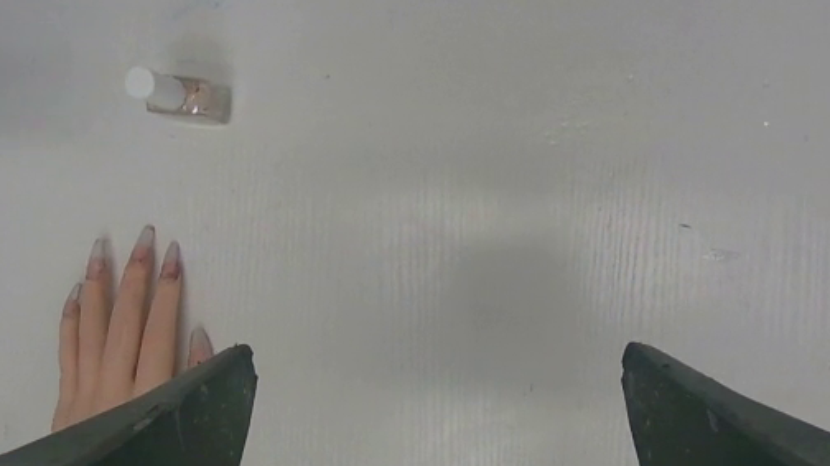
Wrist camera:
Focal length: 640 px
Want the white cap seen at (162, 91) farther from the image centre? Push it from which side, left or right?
right
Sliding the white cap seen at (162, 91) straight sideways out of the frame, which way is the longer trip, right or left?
right
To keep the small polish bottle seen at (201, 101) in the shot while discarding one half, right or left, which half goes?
right
